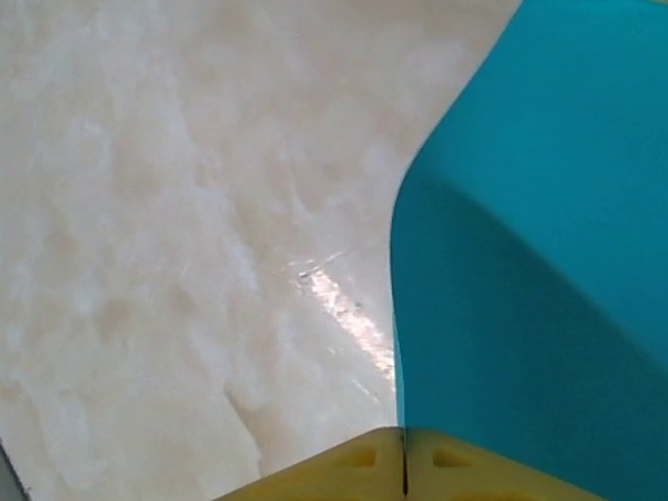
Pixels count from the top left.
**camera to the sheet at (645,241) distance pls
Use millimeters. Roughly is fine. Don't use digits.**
one hundred nine millimetres

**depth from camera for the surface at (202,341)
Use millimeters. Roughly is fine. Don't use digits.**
one hundred sixty-nine millimetres

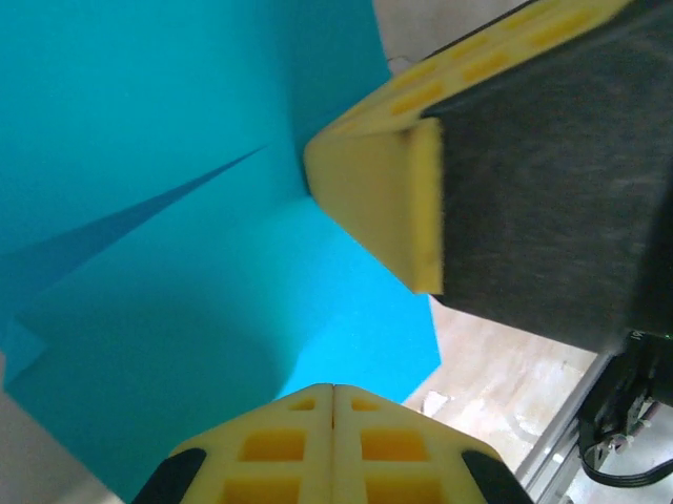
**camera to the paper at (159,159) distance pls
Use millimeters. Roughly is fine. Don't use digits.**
seventy-three millimetres

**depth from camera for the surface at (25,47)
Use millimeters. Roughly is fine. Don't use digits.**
sixty-one millimetres

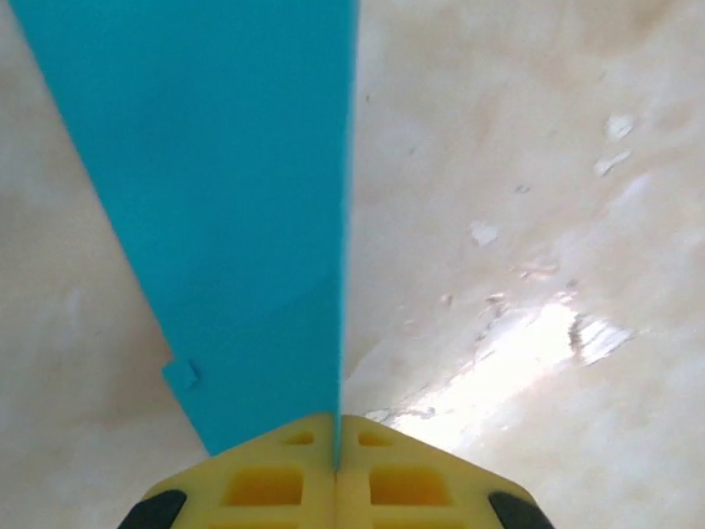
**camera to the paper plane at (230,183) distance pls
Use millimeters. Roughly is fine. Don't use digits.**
one hundred twenty millimetres

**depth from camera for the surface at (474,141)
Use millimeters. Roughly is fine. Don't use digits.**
one hundred twenty-eight millimetres

